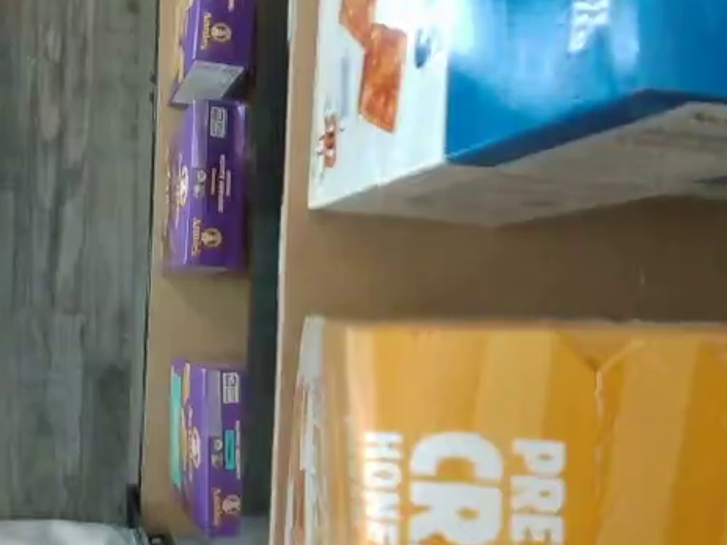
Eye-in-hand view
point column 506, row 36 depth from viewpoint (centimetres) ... 18.9
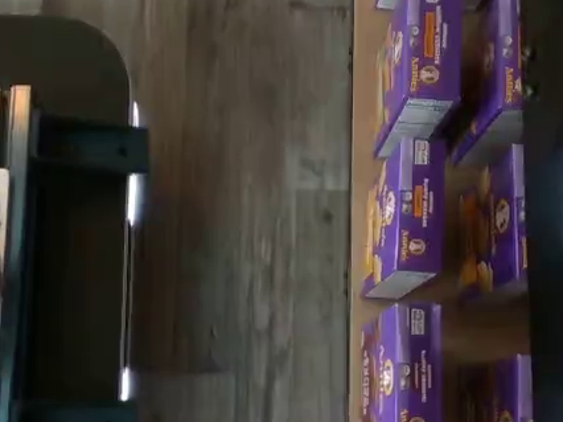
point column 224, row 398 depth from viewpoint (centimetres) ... 100.6
